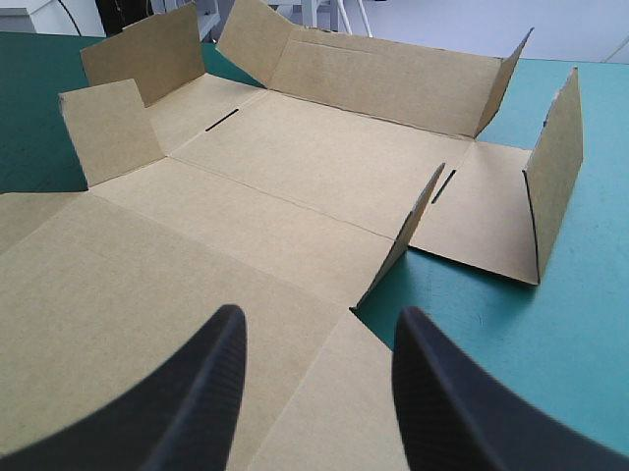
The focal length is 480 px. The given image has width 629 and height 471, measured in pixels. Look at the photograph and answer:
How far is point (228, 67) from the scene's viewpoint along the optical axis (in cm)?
69.1

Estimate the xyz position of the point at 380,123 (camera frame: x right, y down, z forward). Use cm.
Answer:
(7.8, -10.4, 56.1)

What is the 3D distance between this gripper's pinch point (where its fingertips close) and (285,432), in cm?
19.3

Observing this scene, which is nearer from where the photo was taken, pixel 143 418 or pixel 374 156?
pixel 143 418

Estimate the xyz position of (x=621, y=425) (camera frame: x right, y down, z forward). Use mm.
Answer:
(184, 127, 292)

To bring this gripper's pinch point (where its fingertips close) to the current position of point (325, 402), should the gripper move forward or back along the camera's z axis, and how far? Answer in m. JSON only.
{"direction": "forward", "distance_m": 0.179}

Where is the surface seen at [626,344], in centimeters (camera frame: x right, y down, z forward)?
(21.3, 9.0, 33.4)

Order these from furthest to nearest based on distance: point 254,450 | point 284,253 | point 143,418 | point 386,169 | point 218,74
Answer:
point 218,74 > point 386,169 > point 284,253 > point 254,450 > point 143,418

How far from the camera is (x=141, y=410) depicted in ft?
0.24

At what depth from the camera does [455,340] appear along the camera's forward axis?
0.34m

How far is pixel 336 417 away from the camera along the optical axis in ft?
0.96

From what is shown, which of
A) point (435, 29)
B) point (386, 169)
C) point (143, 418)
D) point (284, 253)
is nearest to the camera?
point (143, 418)

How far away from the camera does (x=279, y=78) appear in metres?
0.63

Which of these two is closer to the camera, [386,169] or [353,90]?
[386,169]

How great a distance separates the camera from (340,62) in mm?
598

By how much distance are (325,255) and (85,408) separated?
200 mm

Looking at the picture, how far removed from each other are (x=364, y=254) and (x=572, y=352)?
0.532ft

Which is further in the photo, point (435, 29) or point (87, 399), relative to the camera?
point (435, 29)

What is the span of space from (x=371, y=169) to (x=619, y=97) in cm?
33.8

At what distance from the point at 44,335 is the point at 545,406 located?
1.108 ft

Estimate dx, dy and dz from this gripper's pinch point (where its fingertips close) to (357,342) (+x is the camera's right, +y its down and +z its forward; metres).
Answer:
(0.029, 0.058, 0.213)

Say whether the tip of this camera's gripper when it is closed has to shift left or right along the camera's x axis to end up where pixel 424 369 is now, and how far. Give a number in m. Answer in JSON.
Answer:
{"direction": "right", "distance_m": 0.020}

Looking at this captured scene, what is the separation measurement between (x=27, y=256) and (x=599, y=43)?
192.8 centimetres

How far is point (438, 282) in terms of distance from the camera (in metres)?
0.38

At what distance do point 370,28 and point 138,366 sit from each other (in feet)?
5.76

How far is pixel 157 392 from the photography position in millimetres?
80

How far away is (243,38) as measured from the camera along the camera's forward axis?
0.60 m
